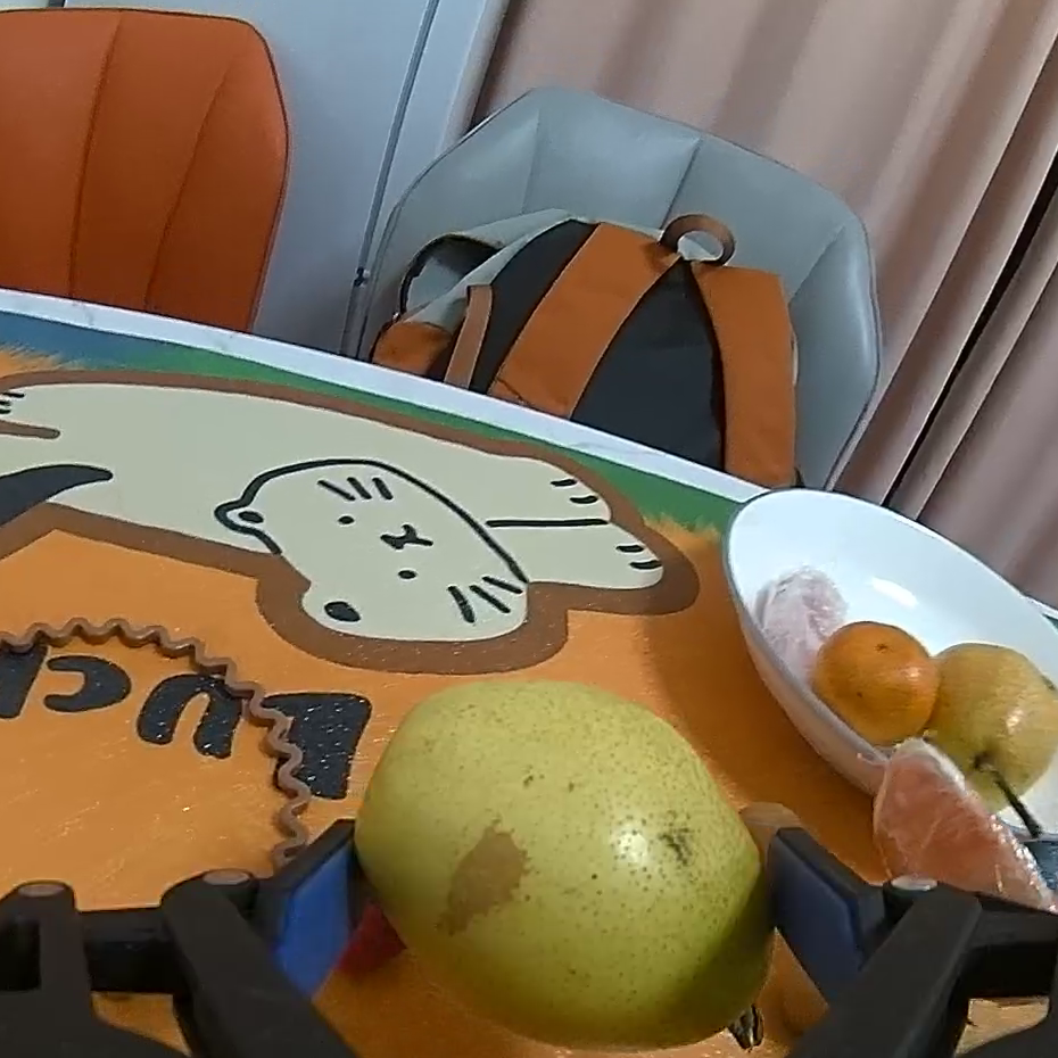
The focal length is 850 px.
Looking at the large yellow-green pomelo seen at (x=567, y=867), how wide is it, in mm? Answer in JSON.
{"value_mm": 53}
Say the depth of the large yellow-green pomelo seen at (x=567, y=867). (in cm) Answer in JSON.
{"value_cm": 11}
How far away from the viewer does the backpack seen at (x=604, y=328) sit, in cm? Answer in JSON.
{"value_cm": 64}
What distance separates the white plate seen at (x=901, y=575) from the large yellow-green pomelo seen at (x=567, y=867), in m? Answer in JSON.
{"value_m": 0.33}
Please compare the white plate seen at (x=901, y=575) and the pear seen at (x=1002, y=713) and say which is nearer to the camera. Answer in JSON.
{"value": "pear"}
